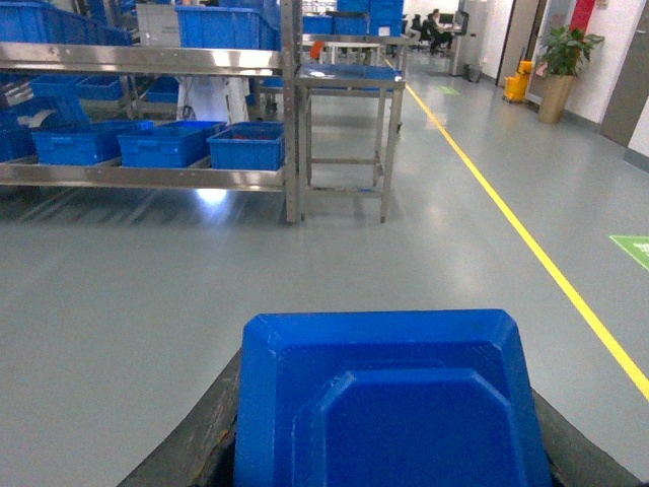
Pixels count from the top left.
1. Find the depth of the surface at (41, 123).
The surface at (41, 123) sits about 2.28 meters away.
2. Between the surface at (52, 51) and the surface at (82, 165), how much farther out is the latter?
The gap is 0.28 meters.
3. Let me check the distance from the surface at (80, 31) to the surface at (512, 351).
Approximately 2.49 meters.
4. Determine whether the surface at (272, 30) is located at a distance greater than 0.81 meters from the camera. (Y/N)
Y
5. Could you work out the distance between the surface at (450, 384) and the surface at (82, 165)?
approx 2.36 meters
6. Find the distance between the surface at (52, 51) and the surface at (272, 30).
It comes to 0.95 meters.
